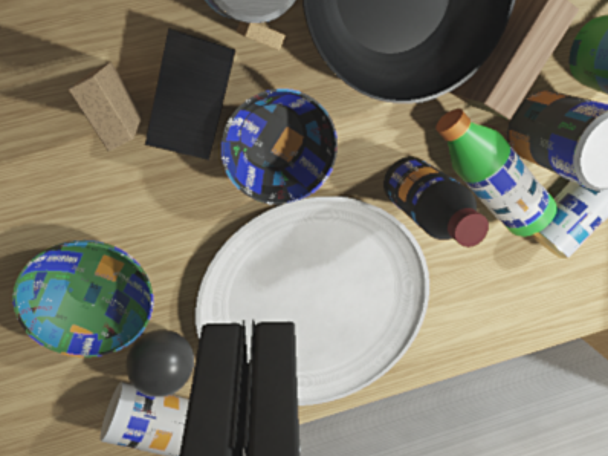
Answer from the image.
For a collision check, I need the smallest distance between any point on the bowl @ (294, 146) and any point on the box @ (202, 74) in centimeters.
1.0 centimetres.
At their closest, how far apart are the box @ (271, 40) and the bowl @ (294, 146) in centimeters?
3.1 centimetres.
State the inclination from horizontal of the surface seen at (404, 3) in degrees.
0 degrees.
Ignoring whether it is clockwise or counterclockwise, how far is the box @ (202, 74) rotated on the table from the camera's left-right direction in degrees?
73 degrees.
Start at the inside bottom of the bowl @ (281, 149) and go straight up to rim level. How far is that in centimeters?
4.7 centimetres.
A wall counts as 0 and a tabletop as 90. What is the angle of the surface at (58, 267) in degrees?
59 degrees.
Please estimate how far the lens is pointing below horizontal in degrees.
64 degrees.
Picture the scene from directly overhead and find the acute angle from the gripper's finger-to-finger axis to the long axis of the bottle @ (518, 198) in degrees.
46 degrees.
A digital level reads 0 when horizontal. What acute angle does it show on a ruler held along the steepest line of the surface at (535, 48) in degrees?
0 degrees.
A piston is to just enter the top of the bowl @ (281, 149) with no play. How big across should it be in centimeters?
9.8 centimetres.
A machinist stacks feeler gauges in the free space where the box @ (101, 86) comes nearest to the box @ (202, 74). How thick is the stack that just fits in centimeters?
0.8 centimetres.
